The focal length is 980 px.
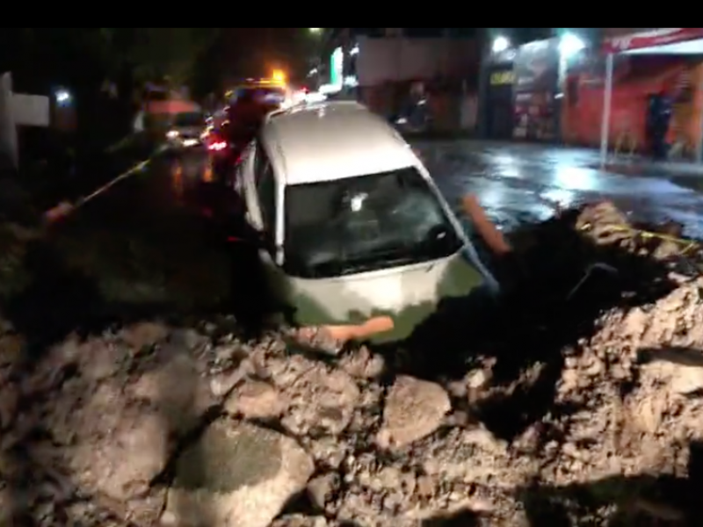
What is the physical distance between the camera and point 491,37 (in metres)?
38.5

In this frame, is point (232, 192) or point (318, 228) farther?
point (232, 192)

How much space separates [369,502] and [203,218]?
10.6 metres

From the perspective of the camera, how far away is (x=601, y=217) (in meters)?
9.08

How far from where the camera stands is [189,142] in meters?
36.1

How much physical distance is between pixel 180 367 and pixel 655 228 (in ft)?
20.6

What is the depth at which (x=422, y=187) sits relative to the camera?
7648 mm

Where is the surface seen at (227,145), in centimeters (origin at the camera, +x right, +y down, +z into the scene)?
(-242, -230, 1903)

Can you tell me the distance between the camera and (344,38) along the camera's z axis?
59.0 metres

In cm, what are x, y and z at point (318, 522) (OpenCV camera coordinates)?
(-16, 123, 463)

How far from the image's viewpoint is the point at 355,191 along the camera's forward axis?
7.50 meters

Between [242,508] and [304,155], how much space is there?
3.56 meters

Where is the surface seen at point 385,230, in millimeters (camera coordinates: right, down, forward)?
(258, -251, 7445)

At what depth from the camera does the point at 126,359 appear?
566 cm

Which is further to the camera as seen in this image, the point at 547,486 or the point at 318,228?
the point at 318,228

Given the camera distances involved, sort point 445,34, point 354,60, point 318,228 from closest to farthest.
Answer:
point 318,228 < point 445,34 < point 354,60

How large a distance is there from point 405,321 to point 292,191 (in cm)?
133

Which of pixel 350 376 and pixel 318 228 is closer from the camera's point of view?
pixel 350 376

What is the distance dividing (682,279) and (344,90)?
48967 millimetres

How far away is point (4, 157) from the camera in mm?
22109

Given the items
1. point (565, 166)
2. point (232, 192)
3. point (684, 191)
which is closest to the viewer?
point (232, 192)

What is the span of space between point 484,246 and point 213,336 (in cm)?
365

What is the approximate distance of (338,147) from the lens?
7.71 meters
